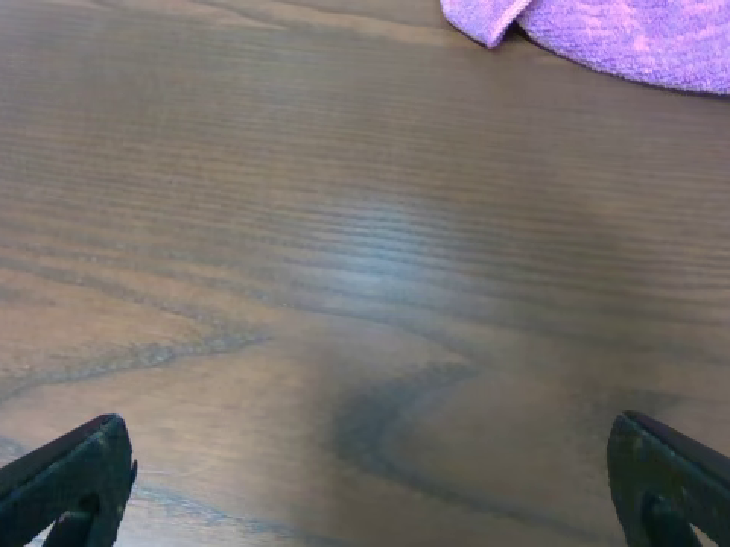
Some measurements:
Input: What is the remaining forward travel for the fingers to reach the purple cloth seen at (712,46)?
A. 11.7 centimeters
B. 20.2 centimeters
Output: B. 20.2 centimeters
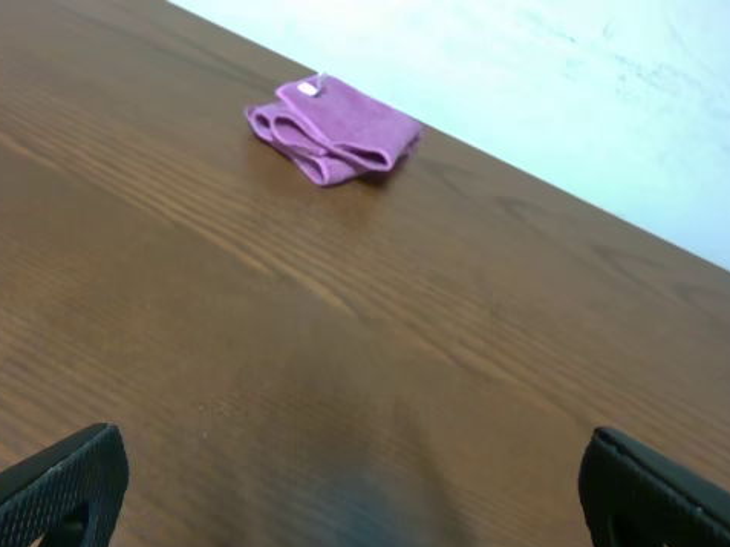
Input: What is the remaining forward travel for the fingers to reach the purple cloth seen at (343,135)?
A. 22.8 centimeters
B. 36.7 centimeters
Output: B. 36.7 centimeters
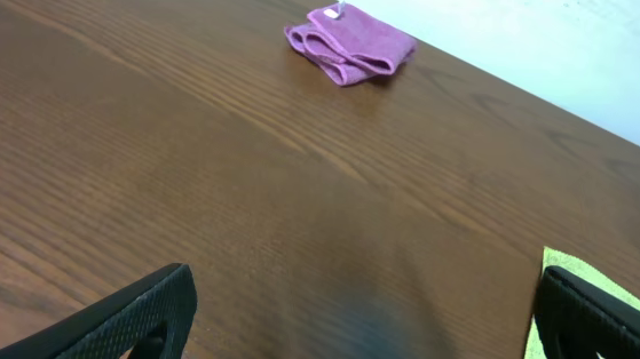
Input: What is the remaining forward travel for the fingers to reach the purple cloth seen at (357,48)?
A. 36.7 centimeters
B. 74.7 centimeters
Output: A. 36.7 centimeters
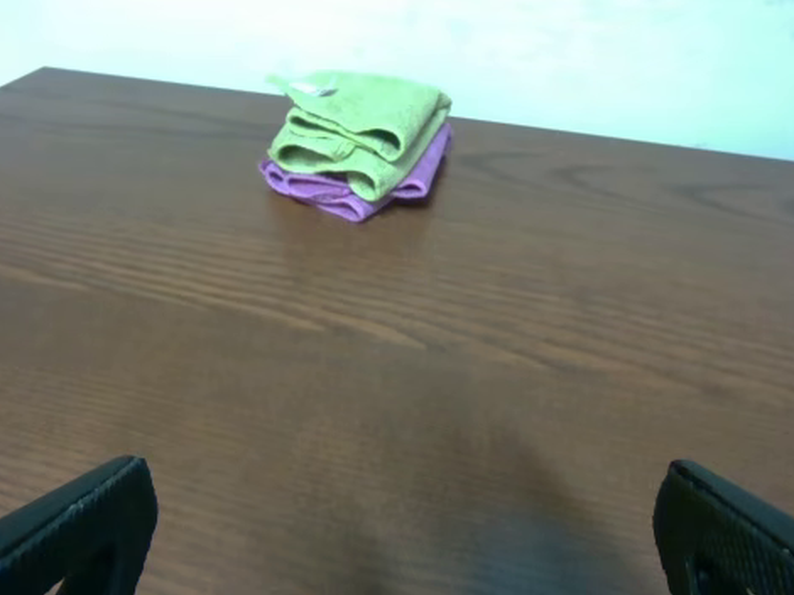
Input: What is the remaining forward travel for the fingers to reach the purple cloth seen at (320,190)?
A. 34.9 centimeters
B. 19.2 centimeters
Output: A. 34.9 centimeters
